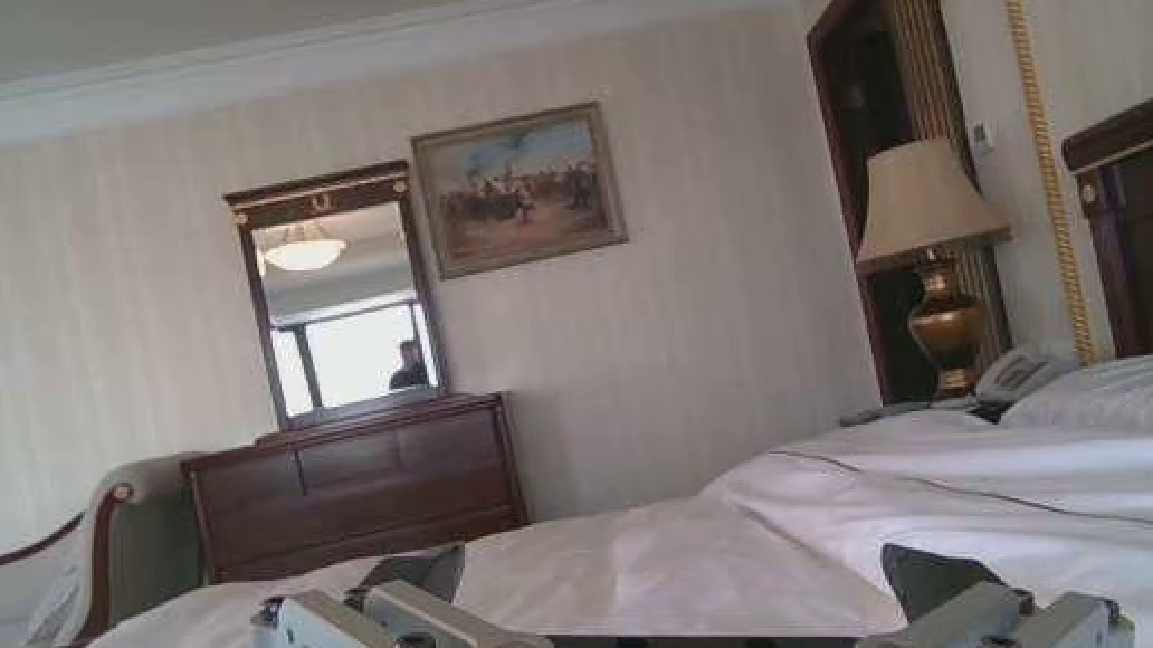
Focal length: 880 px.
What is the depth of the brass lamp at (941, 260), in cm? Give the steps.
True size: about 56.6 cm
Endpoints: (876, 154), (983, 328)
Apparent size = sqrt((983 - 876)^2 + (328 - 154)^2) = 204 px
Depth = focal length * true size / apparent size = 880 * 56.6 / 204 = 244.2 cm
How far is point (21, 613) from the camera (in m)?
3.27
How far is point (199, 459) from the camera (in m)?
3.05
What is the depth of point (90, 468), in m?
3.45
